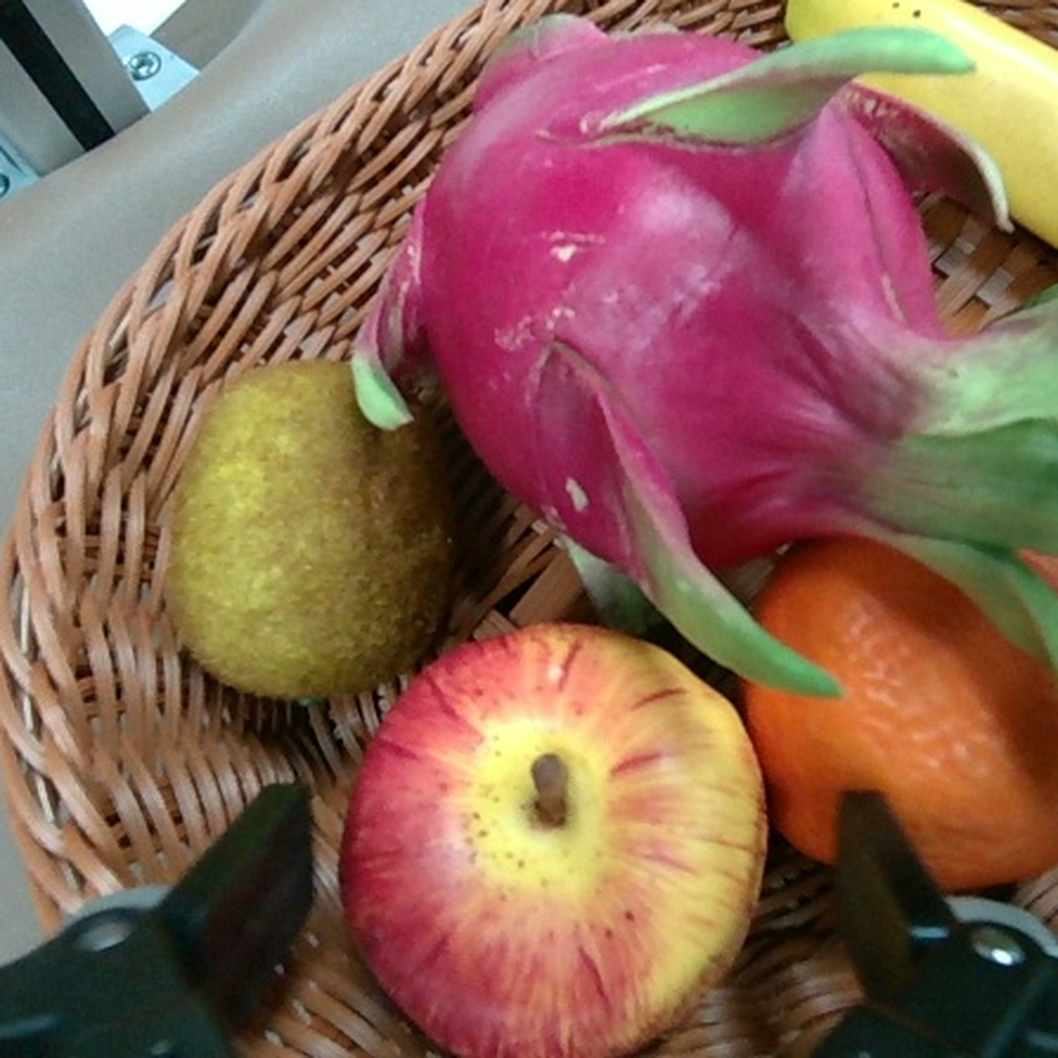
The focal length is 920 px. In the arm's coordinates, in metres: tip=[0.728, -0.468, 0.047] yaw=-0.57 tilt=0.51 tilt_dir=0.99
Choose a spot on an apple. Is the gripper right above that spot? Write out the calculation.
Apple: at (552, 831)
Going straight down, the gripper lands at: (574, 847)
Gap right in the picture ≈ -0.002 m
Gap up in the picture ≈ 0.001 m
Picture right, in the arm's axes = (cos(yaw), sin(yaw)) = (cos(-0.57), sin(-0.57)) = (0.842, -0.540)
Picture up, in the arm's axes = (-sin(yaw), cos(yaw)) = (0.540, 0.842)
Move = gap right × picture right + gap up × picture up = -0.002 × (0.842, -0.540) + 0.001 × (0.540, 0.842) = (-0.001, 0.002) m
Target = tip + move = (0.728, -0.468) + (-0.001, 0.002) = (0.727, -0.466) m
Length of the move = √((-0.001)² + 0.002²) = 0.002 m
Lined up (within 0.02 m)? 0.002 < 0.02, so yes
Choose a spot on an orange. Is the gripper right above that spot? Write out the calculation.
Orange: at (933, 704)
Going straight down, the gripper lands at: (574, 847)
Gap right in the picture ≈ 0.058 m
Gap up in the picture ≈ 0.018 m
Picture right, in the arm's axes = (cos(yaw), sin(yaw)) = (cos(-0.57), sin(-0.57)) = (0.842, -0.540)
Picture up, in the arm's axes = (-sin(yaw), cos(yaw)) = (0.540, 0.842)
Move = gap right × picture right + gap up × picture up = 0.058 × (0.842, -0.540) + 0.018 × (0.540, 0.842) = (0.059, -0.016) m
Target = tip + move = (0.728, -0.468) + (0.059, -0.016) = (0.787, -0.484) m
Length of the move = √(0.059² + (-0.016)²) = 0.061 m
Lined up (within 0.02 m)? 0.061 ≥ 0.02, so no
